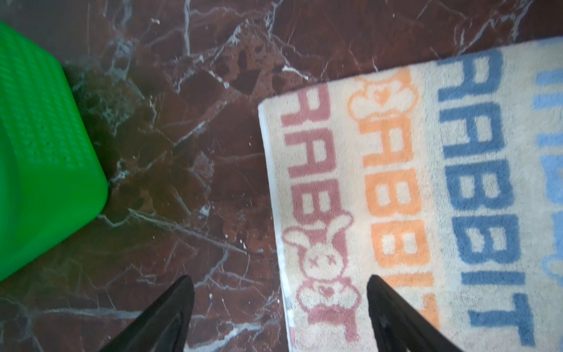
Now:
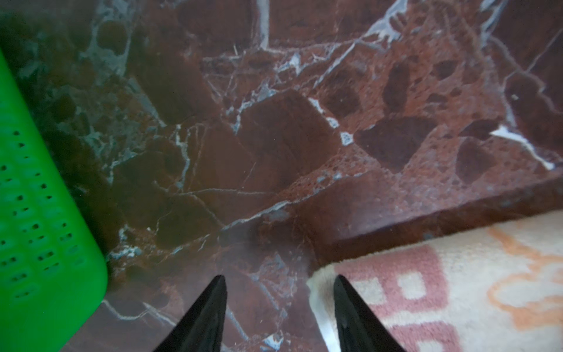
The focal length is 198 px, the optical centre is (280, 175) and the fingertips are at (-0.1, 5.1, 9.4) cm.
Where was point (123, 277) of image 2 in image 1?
[117, 194]
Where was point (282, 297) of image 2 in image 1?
[207, 178]
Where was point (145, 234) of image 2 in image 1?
[132, 161]
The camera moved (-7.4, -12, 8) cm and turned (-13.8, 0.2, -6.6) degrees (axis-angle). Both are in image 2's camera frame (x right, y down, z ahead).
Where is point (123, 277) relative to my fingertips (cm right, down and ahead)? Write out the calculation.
Match in image 1: (117, 194)
Lens distortion: small
Corrected for the turn = (117, 194) rotated by (13.8, -0.2, 6.6) degrees = (115, 127)
Shift in y = 127 - 277 = -150 px
Pixels from centre = 127 - 175 = -48 px
Depth = (focal length * move down - pixels from centre * move ahead) / shift = (198 * (-12) - (-48) * 8) / (-150) = (-2376 - (-384)) / (-150) = -1992 / (-150) = 13.3 cm
Right of the camera: about -10.6 cm
Down from the camera: about 6.4 cm
Offset = (right, down, depth) - fingertips = (-10.6, 6.4, 13.3) - (-0.1, 5.1, 9.4) = (-10.5, 1.3, 3.9) cm
Between the fingers? no
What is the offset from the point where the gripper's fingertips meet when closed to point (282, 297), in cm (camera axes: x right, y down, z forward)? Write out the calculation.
Match in image 1: (207, 178)
Lens distortion: small
Corrected for the turn = (207, 178) rotated by (13.8, -0.2, 6.6) degrees = (207, 121)
Shift in y = 121 - 297 = -176 px
Pixels from centre = 121 - 175 = -54 px
Depth = (focal length * move down - pixels from centre * move ahead) / shift = (198 * (-12) - (-54) * 8) / (-176) = (-2376 - (-432)) / (-176) = -1944 / (-176) = 11.0 cm
Right of the camera: about 0.1 cm
Down from the camera: about 6.3 cm
Offset = (right, down, depth) - fingertips = (0.1, 6.3, 11.0) - (-0.1, 5.1, 9.4) = (0.2, 1.2, 1.6) cm
Between the fingers? no
